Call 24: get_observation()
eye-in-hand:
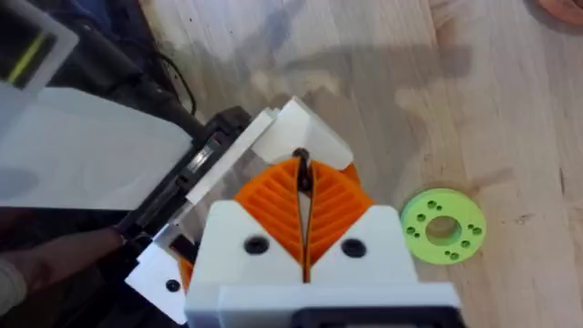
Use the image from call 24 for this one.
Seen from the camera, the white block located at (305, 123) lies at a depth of 7.8 inches.
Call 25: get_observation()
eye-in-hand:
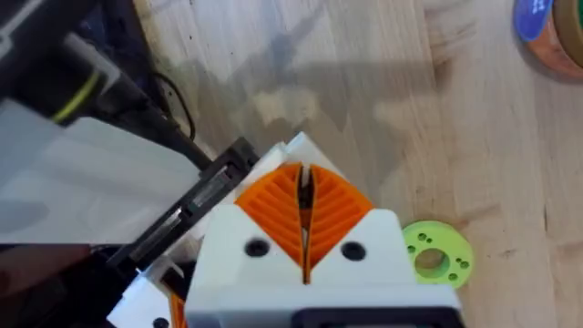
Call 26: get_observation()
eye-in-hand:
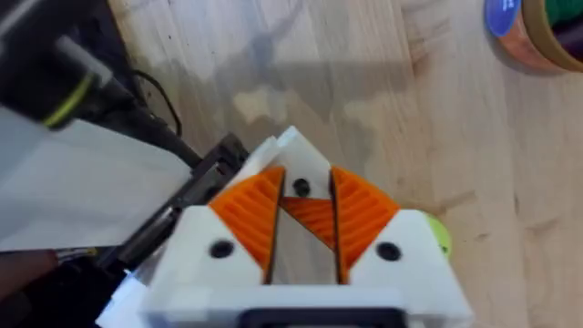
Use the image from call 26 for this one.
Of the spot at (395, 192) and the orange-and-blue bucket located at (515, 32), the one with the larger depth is the spot at (395, 192).
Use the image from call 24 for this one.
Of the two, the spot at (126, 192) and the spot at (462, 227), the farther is the spot at (462, 227).
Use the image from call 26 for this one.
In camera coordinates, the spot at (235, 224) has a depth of 5.3 inches.
